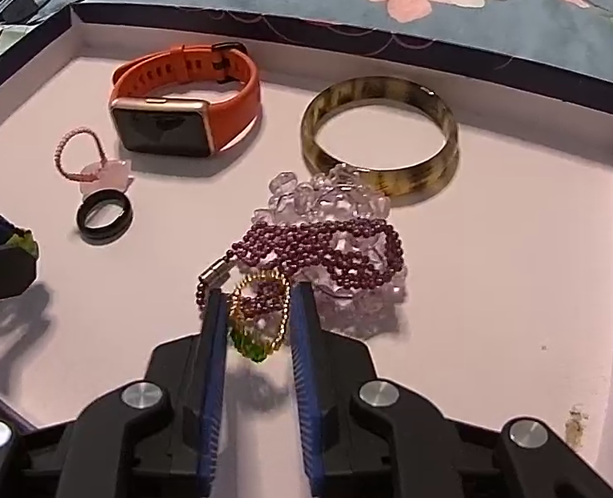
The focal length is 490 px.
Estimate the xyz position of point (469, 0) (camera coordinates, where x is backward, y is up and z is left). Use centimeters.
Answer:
(-38.3, 21.5, -15.2)

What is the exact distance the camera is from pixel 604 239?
156mm

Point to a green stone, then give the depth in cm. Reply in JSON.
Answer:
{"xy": [257, 317], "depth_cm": 13.6}

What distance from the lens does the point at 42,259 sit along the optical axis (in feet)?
0.549

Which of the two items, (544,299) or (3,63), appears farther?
(3,63)

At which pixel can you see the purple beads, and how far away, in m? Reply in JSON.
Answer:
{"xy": [317, 261], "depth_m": 0.139}

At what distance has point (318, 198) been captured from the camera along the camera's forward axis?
0.506 feet

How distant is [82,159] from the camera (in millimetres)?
198

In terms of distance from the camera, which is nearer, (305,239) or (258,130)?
(305,239)

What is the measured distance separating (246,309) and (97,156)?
0.363 feet

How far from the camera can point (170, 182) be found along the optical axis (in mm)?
186

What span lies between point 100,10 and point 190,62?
77 millimetres

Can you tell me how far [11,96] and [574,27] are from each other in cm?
44.5

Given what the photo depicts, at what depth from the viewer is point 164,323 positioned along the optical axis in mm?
151

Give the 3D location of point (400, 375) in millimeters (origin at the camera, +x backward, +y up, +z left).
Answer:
(-137, -36, -27)

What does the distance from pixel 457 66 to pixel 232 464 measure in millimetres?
166

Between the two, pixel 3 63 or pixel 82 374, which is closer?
pixel 82 374

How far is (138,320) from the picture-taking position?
15.1 cm

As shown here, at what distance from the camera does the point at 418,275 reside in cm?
15.5
